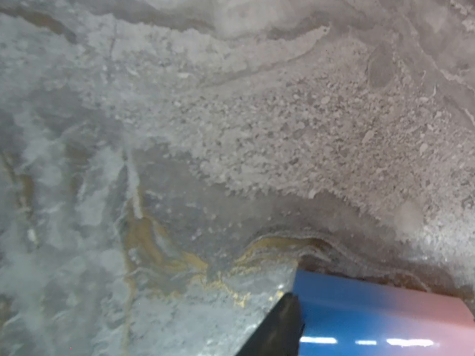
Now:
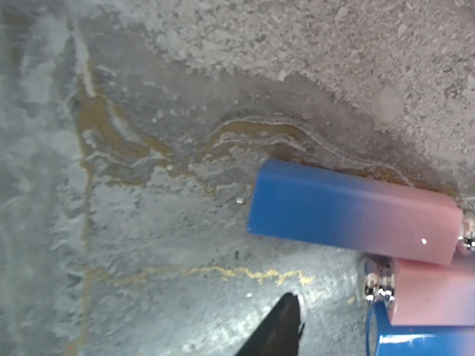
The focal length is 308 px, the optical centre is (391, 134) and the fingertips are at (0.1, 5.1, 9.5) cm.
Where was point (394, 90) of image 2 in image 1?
[414, 203]
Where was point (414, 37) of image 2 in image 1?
[434, 155]
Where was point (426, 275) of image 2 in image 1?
out of view
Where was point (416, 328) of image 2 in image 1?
out of view
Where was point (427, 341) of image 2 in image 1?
out of view
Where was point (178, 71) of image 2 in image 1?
[217, 193]
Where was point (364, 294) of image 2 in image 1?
out of view
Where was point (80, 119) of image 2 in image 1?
[127, 238]
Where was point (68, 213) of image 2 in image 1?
[109, 324]
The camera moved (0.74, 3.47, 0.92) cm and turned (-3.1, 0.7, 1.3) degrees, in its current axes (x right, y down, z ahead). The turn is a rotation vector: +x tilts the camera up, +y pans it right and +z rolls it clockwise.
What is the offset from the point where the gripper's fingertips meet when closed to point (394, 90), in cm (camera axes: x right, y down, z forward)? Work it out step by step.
In image 1: (414, 203)
Lens distortion: small, but non-square pixels can throw off triangulation
Estimated depth ≈ 11.7 cm
Right of the camera ≈ 0.1 cm
Down from the camera ≈ -1.5 cm
Offset = (right, down, depth) − fingertips = (0.1, -1.5, 11.7) − (0.1, 5.1, 9.5) = (0.0, -6.6, 2.2) cm
If I closed now, would that point be between the fingertips? no
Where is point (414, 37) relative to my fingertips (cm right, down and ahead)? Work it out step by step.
In image 1: (434, 155)
Lens distortion: small
With the camera's turn undone = (434, 155) rotated by (3.1, -0.7, -1.3) degrees = (430, 137)
Disparity in y = 137 − 37 = 100 px
Pixels from centre = 137 − 134 = 3 px
Depth = (focal length × move down − pixels from centre × move ahead) ÷ disparity = (308 × 3.47 − 3 × 0.92) ÷ 100 = (1068.76 − 2.76) ÷ 100 = 1066 ÷ 100 = 10.7 cm
Right of the camera ≈ 0.8 cm
Down from the camera ≈ -3.1 cm
Offset = (right, down, depth) − fingertips = (0.8, -3.1, 10.7) − (0.1, 5.1, 9.5) = (0.7, -8.2, 1.2) cm
If I closed now, would that point be between the fingertips? no
